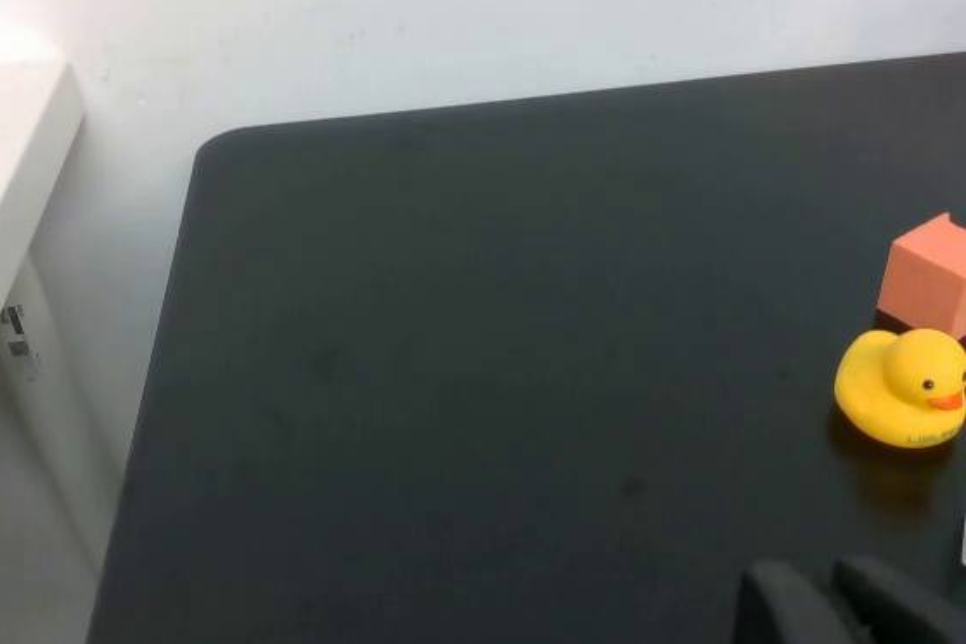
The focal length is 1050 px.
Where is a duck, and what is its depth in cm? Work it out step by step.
Position in the image: (899, 383)
Edge pixels: (900, 334), (900, 447)
Span in pixels = 447 - 334 = 113 px
Physical span ~ 4.6 cm
Distance = focal length * physical span / span in pixels = 1050 * 4.6 / 113 = 42.7 cm
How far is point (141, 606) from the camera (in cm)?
40.4
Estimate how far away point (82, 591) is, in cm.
98.5
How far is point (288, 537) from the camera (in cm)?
42.5
